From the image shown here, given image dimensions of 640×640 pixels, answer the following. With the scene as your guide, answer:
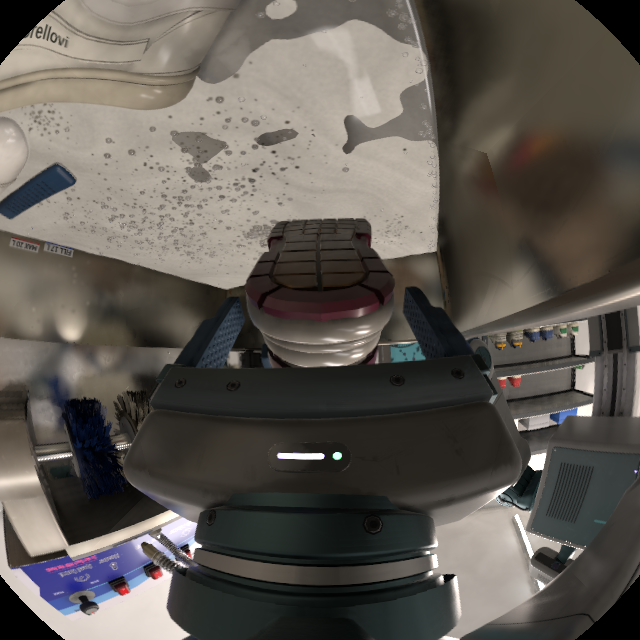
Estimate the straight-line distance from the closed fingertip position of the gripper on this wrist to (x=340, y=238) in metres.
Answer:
0.085

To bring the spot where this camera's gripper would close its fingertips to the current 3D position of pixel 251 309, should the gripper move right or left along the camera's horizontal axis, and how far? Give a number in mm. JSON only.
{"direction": "left", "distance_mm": 41}

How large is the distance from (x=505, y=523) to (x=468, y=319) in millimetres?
2631

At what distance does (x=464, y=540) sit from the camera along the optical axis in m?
1.232

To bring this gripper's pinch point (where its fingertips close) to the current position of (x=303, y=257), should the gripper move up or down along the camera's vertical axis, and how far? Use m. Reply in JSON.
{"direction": "up", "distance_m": 0.035}

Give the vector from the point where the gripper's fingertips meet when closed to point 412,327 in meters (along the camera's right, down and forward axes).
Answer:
(0.055, 0.016, -0.021)

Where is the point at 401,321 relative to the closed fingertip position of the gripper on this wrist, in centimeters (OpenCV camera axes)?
(15.0, 1.4, 27.6)

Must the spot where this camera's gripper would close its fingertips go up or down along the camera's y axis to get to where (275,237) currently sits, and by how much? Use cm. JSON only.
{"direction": "up", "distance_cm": 7.3}

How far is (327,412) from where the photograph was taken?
62 mm

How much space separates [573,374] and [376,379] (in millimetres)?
2703

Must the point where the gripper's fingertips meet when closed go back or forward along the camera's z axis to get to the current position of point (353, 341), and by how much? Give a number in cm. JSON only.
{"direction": "back", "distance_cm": 2.8}

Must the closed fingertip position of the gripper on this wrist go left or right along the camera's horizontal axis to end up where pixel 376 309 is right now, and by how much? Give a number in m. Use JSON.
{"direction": "right", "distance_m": 0.029}

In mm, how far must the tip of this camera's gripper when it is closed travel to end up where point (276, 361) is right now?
50

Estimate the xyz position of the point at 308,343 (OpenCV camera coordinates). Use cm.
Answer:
(-0.6, 1.2, 13.0)

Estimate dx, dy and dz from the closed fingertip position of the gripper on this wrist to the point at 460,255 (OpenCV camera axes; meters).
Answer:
(0.129, -0.049, 0.034)

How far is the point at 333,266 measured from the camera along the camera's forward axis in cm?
15.9

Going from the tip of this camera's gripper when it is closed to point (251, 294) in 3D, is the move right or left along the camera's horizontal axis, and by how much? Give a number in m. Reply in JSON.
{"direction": "left", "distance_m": 0.040}

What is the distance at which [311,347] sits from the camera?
134 millimetres

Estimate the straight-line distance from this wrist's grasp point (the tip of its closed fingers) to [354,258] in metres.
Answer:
0.041

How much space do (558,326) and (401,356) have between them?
1383 mm
